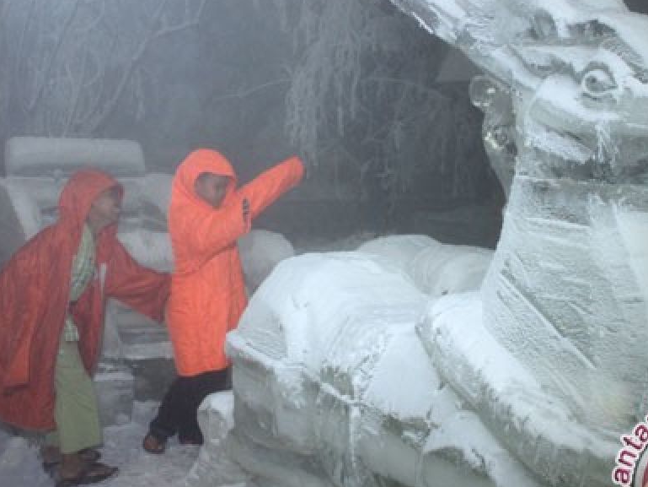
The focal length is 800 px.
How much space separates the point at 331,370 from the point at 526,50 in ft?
3.64

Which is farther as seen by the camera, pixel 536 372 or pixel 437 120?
pixel 437 120

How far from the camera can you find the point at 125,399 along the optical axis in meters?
4.80

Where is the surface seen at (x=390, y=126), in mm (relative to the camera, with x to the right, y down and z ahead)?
(778, -1371, 9361)

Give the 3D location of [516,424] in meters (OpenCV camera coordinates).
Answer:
(0.45, 0.42, 1.88)

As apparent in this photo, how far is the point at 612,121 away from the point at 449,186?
9.62 m

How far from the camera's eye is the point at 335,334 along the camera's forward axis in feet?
8.37

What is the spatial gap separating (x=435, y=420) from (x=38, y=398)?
2.71 meters

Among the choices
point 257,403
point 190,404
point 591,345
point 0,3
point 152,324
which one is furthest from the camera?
point 0,3

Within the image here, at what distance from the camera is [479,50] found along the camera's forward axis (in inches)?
83.6

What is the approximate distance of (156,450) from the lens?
4.33 metres

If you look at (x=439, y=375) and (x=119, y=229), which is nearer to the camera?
(x=439, y=375)

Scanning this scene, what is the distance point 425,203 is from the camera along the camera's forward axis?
1171cm

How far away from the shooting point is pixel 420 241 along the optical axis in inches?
133

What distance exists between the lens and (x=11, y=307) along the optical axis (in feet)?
14.2

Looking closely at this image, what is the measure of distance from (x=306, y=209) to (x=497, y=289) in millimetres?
10414

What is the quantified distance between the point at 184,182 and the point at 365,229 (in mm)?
6324

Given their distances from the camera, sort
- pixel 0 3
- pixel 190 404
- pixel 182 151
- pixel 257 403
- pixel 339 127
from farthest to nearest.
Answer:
pixel 182 151, pixel 0 3, pixel 339 127, pixel 190 404, pixel 257 403

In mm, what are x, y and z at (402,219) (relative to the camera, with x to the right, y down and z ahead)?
(1018, -318, 10404)

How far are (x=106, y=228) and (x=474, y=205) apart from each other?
299 inches

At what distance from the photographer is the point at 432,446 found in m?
2.07

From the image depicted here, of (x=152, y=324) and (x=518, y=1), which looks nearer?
(x=518, y=1)

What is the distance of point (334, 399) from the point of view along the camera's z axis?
2.45m
